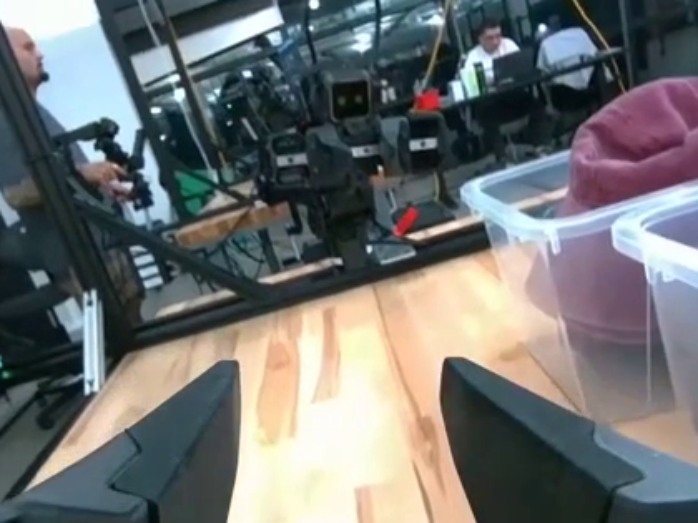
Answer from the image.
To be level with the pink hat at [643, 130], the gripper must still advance 30.6 centimeters.
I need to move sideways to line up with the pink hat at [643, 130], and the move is 23.5 centimeters right.
